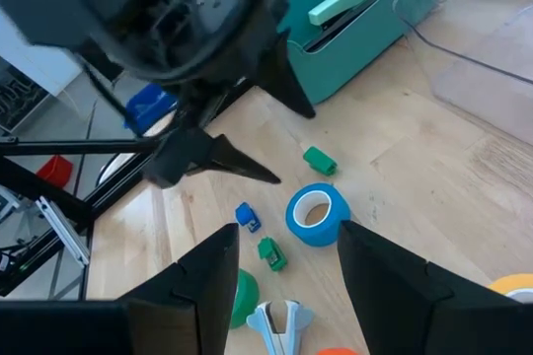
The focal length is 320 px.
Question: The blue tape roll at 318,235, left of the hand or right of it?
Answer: Right

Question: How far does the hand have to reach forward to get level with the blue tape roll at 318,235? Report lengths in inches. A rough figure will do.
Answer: Approximately 7 in

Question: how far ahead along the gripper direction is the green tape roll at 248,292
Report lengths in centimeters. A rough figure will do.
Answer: Approximately 17 cm

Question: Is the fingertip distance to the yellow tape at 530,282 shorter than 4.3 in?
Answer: No

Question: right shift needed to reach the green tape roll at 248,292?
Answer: No

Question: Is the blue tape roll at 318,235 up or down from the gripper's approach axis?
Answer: Down

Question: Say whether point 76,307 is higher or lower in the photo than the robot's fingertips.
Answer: Lower

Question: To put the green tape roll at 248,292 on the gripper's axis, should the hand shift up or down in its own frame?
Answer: Down

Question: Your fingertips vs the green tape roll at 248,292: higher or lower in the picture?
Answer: Higher

